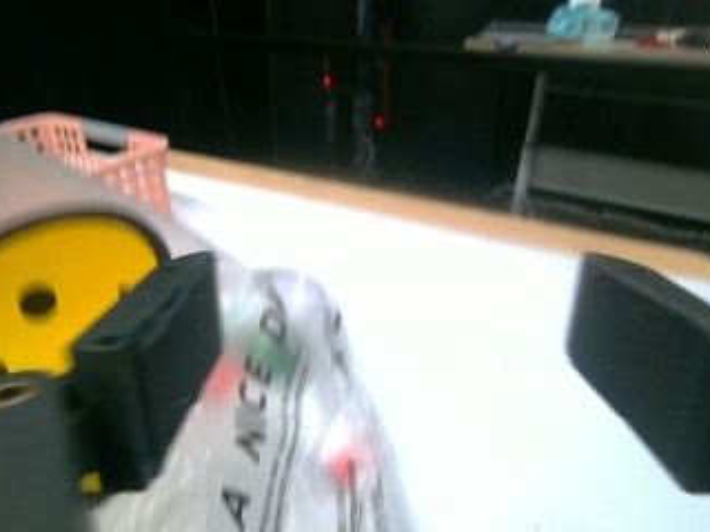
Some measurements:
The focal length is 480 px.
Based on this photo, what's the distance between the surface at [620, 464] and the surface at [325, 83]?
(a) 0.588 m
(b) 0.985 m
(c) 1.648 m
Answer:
c
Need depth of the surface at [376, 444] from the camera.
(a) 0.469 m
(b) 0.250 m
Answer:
b
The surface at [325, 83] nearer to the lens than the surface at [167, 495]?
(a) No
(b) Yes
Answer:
a
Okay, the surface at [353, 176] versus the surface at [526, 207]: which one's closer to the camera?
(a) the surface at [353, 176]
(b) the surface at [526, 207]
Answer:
b
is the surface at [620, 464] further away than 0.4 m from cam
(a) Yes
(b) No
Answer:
b
